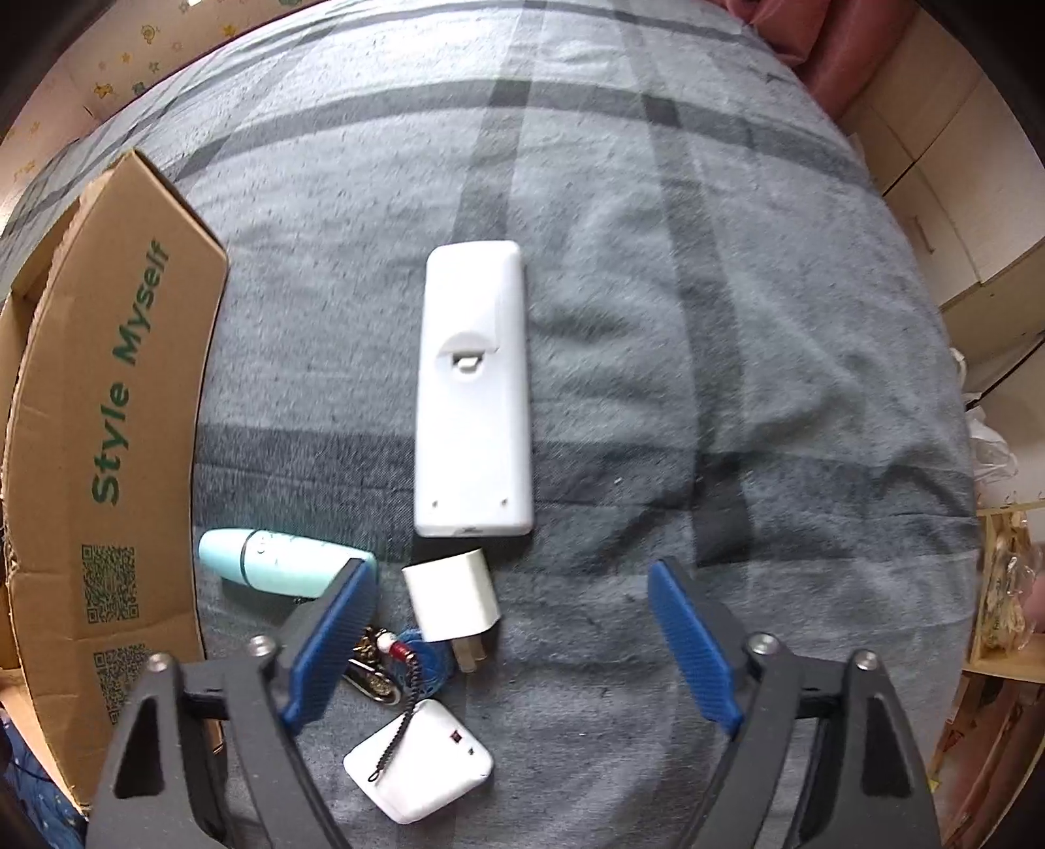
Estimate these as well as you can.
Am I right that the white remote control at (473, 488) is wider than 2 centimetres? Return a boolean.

True

